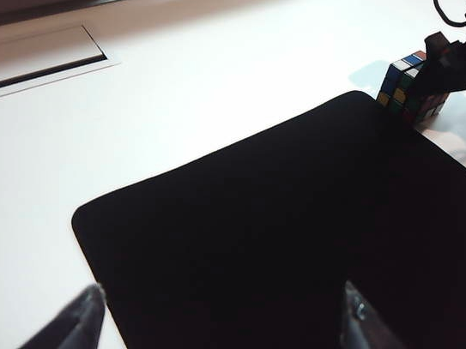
the cube at pixel column 414, row 109 along-axis offset from fingertips	35 centimeters
left/right shift for the cube at pixel column 414, row 109	Right by 18 centimeters
